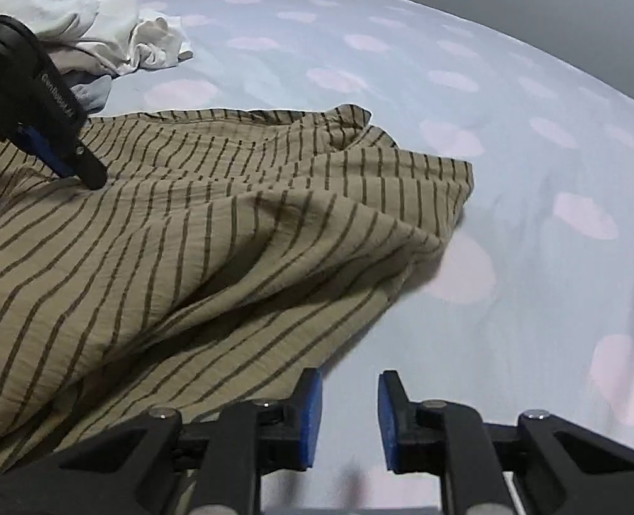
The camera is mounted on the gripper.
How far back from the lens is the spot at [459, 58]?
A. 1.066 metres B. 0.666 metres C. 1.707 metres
B
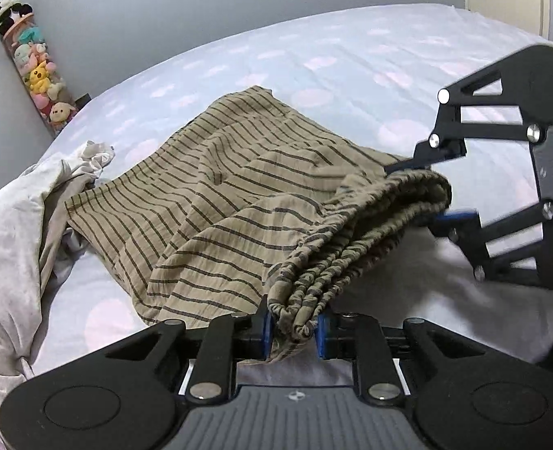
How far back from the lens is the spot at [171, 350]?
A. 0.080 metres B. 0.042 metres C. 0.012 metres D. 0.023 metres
A
